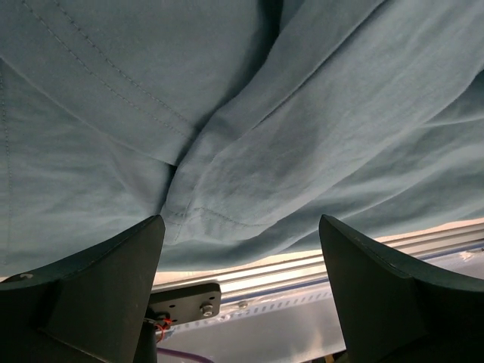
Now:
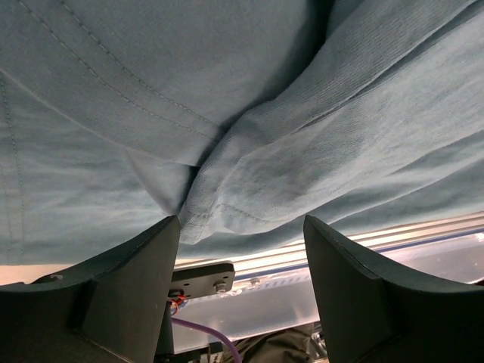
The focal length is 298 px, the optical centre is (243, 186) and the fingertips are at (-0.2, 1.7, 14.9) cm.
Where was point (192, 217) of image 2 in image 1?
[170, 215]
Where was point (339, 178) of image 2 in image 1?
[306, 173]
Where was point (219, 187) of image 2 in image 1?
[196, 187]
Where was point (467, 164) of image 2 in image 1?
[432, 172]
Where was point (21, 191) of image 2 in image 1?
[10, 195]
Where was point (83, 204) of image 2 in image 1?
[69, 210]
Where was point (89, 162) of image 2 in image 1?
[77, 166]
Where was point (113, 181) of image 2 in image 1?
[98, 186]
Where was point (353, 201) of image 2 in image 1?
[330, 210]
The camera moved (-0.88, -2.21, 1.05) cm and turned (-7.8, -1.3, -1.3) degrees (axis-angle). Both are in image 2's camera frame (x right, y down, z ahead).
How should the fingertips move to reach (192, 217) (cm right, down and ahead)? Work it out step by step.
Same point in image 1: (170, 215)
Lens distortion: small
Corrected for the turn = (170, 215) rotated by (7.8, 1.3, 1.3) degrees = (177, 173)
Shift in y = 173 - 217 = -44 px
Pixels from centre = 173 - 186 = -13 px
Depth = (focal length · move down - pixels from centre · move ahead) / shift = (298 · (-2.21) - (-13) · 1.05) / (-44) = (-658.58 - (-13.65)) / (-44) = -644.93 / (-44) = 14.7 cm
Right of the camera = (x - centre x) · depth / focal length = (192 - 243) · 14.7 / 298 = -2.5 cm
Down from the camera = (y - centre y) · depth / focal length = (217 - 186) · 14.7 / 298 = 1.5 cm
From the fingertips = (right, down, depth) - fingertips = (-2.5, 1.5, 14.7) - (-0.2, 1.7, 14.9) = (-2.3, -0.2, -0.2) cm
If I closed now, would that point be between the fingertips? maybe
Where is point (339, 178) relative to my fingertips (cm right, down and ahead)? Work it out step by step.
Same point in image 1: (306, 173)
Lens distortion: small
Corrected for the turn = (306, 173) rotated by (7.8, 1.3, 1.3) degrees = (315, 133)
Shift in y = 133 - 178 = -45 px
Pixels from centre = 133 - 186 = -53 px
Depth = (focal length · move down - pixels from centre · move ahead) / shift = (298 · (-2.21) - (-53) · 1.05) / (-45) = (-658.58 - (-55.65)) / (-45) = -602.93 / (-45) = 13.4 cm
Right of the camera = (x - centre x) · depth / focal length = (339 - 243) · 13.4 / 298 = 4.3 cm
Down from the camera = (y - centre y) · depth / focal length = (178 - 186) · 13.4 / 298 = -0.4 cm
From the fingertips = (right, down, depth) - fingertips = (4.3, -0.4, 13.4) - (-0.2, 1.7, 14.9) = (4.5, -2.1, -1.5) cm
If I closed now, would that point be between the fingertips? no
